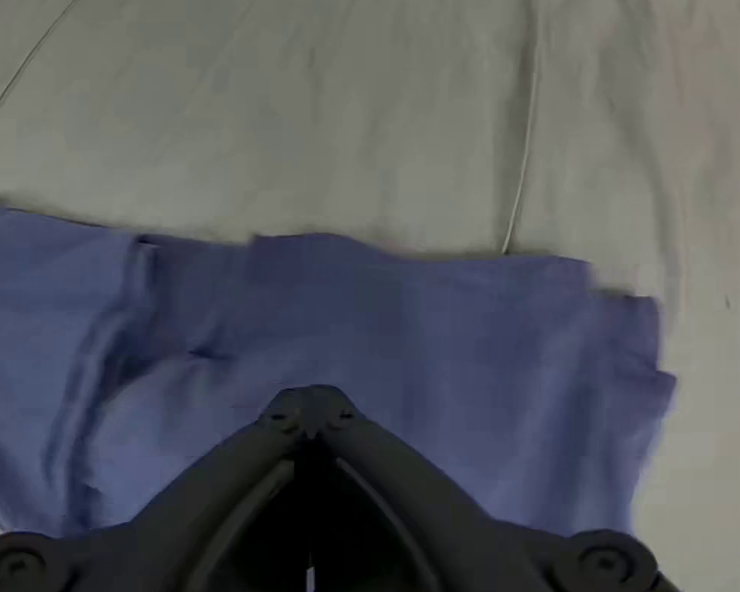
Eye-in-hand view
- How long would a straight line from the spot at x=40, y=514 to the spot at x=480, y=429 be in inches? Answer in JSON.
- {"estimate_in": 8.7}
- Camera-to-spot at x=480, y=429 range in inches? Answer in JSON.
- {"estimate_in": 6.0}
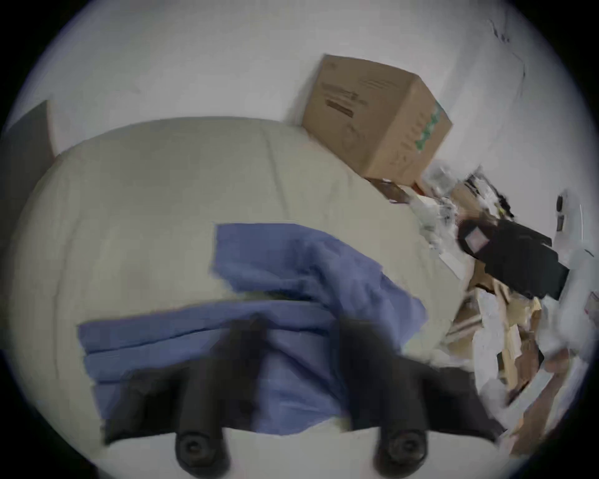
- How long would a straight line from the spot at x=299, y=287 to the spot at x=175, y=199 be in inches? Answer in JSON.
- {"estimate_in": 11.7}
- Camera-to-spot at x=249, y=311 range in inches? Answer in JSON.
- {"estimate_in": 7.6}
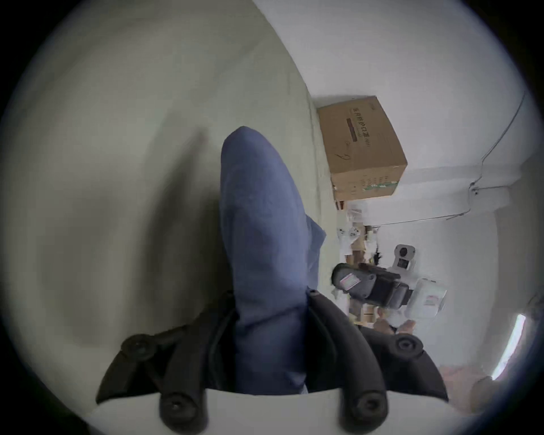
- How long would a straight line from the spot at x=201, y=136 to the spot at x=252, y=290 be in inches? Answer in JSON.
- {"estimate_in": 4.4}
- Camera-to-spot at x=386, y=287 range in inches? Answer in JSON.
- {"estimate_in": 6.2}
